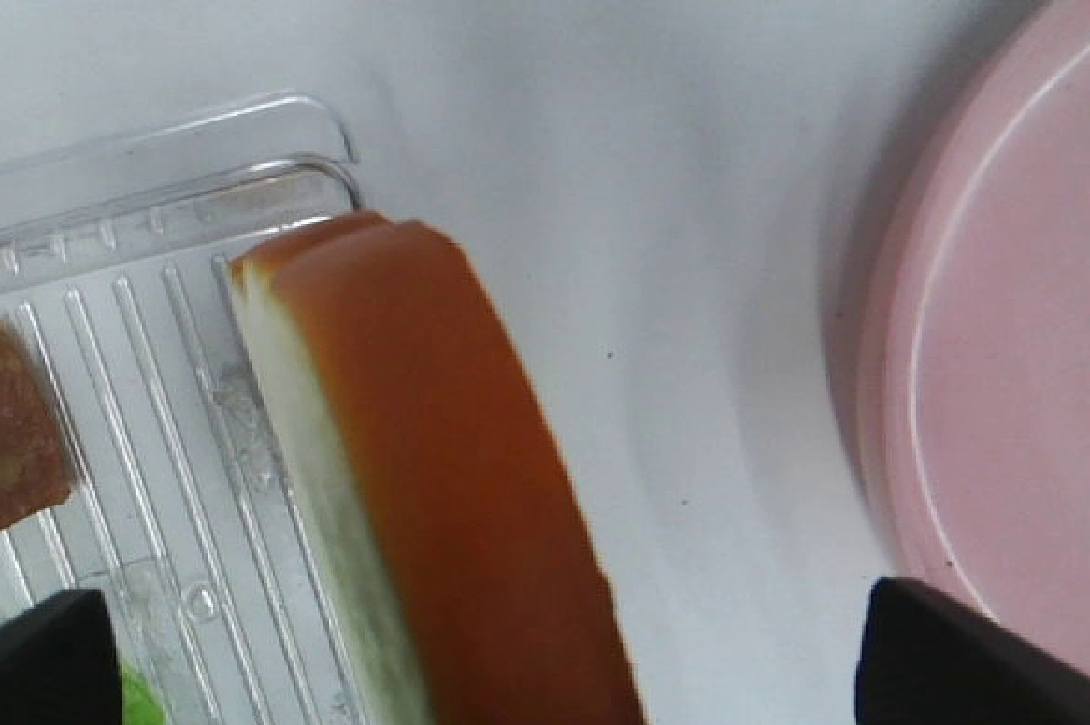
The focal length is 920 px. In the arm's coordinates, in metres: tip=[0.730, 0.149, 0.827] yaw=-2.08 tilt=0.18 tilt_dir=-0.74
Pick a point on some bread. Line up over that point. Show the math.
Bread: at (535, 718)
Spot straight below the gripper: (487, 649)
Error right in the image ≈ 0.002 m
Error up in the image ≈ 0.014 m (measured parallel to the ground, though from here the point appears below the landing spot)
Image right, in the arm's axes = (cos(yaw), sin(yaw)) = (cos(-2.08), sin(-2.08)) = (-0.487, -0.873)
Image up, in the arm's axes = (-sin(yaw), cos(yaw)) = (0.873, -0.487)
Move = error right × image right + error up × image up = 0.002 × (-0.487, -0.873) + 0.014 × (0.873, -0.487) = (0.011, -0.009) m
Goal = tip + move = (0.730, 0.149) + (0.011, -0.009) = (0.741, 0.140) m
Distance to move = √(0.011² + (-0.009)²) = 0.014 m
Lined up before the move (within 0.02 m)? 0.014 < 0.02, so yes
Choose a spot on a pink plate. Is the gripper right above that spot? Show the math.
Pink plate: at (975, 354)
Spot straight below the gripper: (487, 649)
Error right in the image ≈ 0.114 m
Error up in the image ≈ 0.028 m
Image right, in the arm's axes = (cos(yaw), sin(yaw)) = (cos(-2.08), sin(-2.08)) = (-0.487, -0.873)
Image up, in the arm's axes = (-sin(yaw), cos(yaw)) = (0.873, -0.487)
Move = error right × image right + error up × image up = 0.114 × (-0.487, -0.873) + 0.028 × (0.873, -0.487) = (-0.031, -0.113) m
Goal = tip + move = (0.730, 0.149) + (-0.031, -0.113) = (0.699, 0.036) m
Distance to move = √((-0.031)² + (-0.113)²) = 0.117 m
Lined up (within 0.02 m)? 0.117 ≥ 0.02, so no
